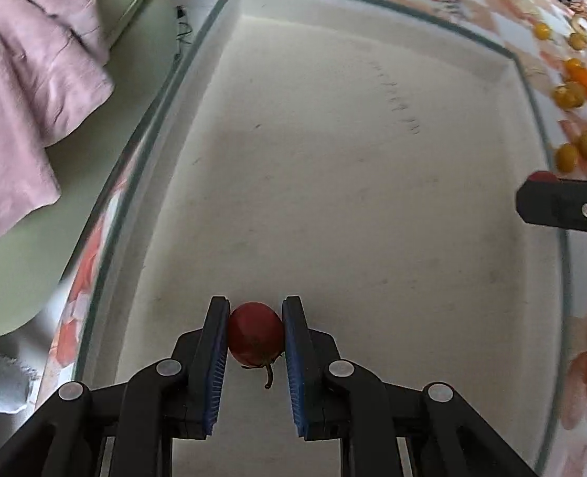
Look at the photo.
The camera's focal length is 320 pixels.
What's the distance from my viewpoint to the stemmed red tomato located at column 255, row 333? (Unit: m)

~0.111 meters.

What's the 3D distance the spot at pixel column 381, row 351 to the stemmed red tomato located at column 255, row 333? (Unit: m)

~0.060 meters.

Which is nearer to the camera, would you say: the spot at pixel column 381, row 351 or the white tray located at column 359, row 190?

The spot at pixel column 381, row 351.

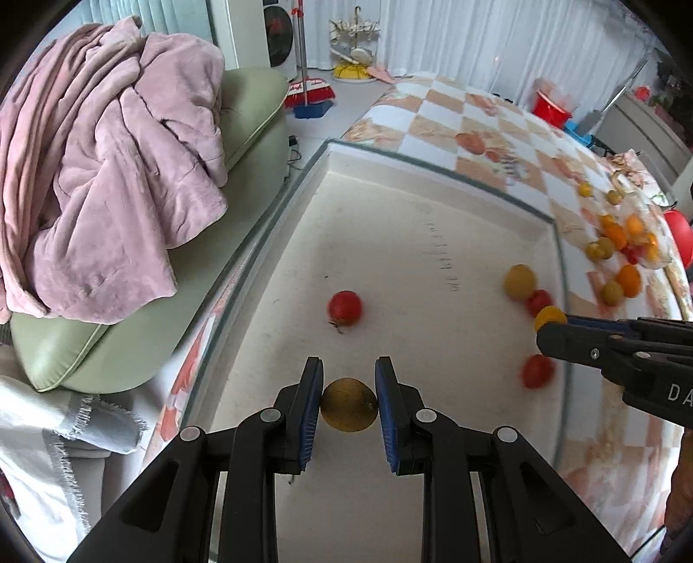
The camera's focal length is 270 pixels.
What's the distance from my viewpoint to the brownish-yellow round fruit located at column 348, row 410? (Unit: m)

~0.108 meters.

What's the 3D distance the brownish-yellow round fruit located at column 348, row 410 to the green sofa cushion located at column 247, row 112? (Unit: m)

~0.669 meters.

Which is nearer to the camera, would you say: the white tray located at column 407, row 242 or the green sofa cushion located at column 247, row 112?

The white tray.

